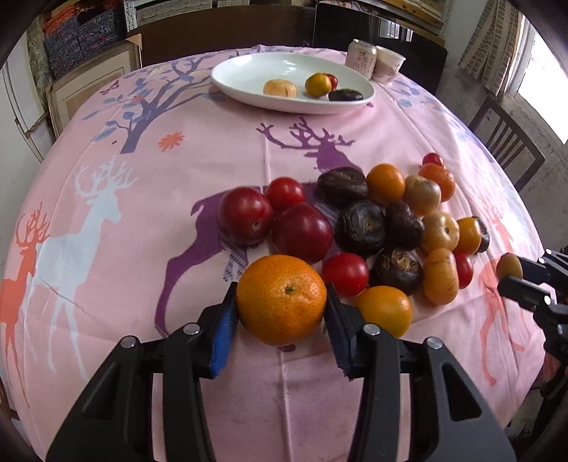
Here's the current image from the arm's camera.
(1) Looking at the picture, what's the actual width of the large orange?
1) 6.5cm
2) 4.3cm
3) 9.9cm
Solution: 2
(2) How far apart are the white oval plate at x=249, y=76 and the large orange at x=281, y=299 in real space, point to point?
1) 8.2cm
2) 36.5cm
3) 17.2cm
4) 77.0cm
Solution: 2
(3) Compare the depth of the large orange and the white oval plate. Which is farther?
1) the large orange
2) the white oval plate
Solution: 2
